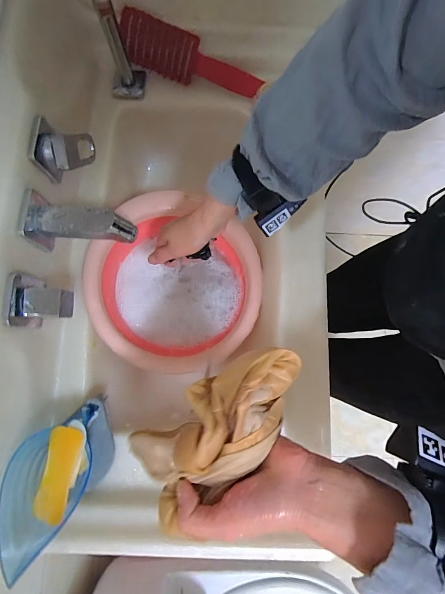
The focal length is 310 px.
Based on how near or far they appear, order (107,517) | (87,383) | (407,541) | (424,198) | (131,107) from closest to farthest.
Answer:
(407,541)
(107,517)
(87,383)
(131,107)
(424,198)

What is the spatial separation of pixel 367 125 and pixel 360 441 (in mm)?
1225

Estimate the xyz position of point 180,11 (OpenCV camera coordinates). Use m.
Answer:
(-0.067, -0.453, 0.487)

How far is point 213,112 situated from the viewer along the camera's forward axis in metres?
0.54

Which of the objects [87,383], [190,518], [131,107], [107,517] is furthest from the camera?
[131,107]

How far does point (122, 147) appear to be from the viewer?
555 mm

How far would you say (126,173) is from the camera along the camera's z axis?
0.58 m

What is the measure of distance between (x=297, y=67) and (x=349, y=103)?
0.190 feet

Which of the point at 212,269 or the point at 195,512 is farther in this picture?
the point at 212,269

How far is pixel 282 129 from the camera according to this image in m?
0.30

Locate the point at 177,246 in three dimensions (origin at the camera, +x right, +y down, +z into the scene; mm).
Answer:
(-60, -67, 408)

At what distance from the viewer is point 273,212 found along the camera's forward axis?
386mm

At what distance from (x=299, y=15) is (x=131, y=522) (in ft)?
2.55

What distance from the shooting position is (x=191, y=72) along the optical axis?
0.52 metres

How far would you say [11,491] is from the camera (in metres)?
0.35

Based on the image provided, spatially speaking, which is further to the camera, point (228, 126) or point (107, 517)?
point (228, 126)

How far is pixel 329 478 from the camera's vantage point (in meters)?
0.23

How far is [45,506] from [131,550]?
113mm

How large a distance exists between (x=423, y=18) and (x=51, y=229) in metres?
0.39

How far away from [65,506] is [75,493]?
1.5 centimetres

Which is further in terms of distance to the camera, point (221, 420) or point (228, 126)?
point (228, 126)

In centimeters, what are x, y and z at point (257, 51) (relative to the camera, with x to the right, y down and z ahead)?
(6.0, -41.9, 52.6)

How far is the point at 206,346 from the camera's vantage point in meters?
0.52
